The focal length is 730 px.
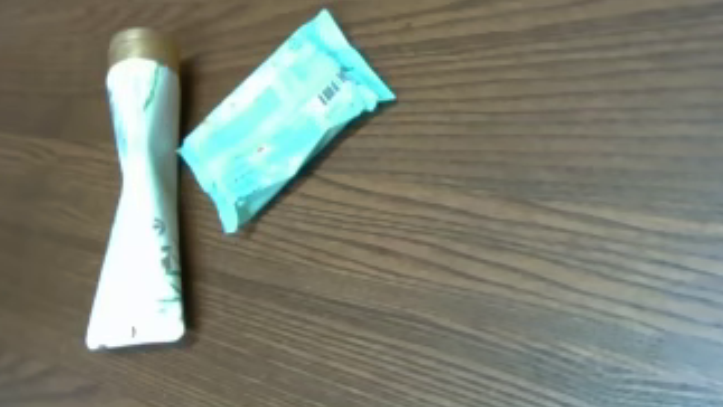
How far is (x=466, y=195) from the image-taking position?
38.8 centimetres

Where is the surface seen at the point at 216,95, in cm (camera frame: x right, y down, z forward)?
(-10.2, -7.6, 51.1)

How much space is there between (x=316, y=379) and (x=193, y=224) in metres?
0.145

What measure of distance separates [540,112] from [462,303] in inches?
4.29

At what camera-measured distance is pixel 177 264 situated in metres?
0.454

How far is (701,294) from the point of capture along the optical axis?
0.315 m

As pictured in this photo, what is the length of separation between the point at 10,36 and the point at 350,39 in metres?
0.387

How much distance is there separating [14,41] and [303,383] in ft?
1.536

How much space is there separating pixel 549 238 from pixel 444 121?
0.095m

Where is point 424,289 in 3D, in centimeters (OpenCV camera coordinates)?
(3.3, 4.5, 38.1)

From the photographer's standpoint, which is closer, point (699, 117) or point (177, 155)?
point (699, 117)

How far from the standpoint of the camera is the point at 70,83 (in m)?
0.603

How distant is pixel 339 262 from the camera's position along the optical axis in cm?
41.3

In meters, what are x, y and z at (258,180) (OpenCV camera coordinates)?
(-0.061, -0.014, 0.434)

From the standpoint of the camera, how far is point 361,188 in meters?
0.423

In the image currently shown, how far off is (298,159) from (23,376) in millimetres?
261

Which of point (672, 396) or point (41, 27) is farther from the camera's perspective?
point (41, 27)

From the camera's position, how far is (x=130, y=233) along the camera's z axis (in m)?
0.457

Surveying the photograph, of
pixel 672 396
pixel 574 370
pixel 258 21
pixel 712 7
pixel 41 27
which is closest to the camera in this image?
pixel 672 396

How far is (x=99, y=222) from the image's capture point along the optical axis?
1.723 ft

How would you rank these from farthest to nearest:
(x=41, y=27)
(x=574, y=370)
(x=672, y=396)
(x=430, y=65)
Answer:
(x=41, y=27) > (x=430, y=65) > (x=574, y=370) > (x=672, y=396)

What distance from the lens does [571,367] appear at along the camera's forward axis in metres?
0.331

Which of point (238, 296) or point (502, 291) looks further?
point (238, 296)
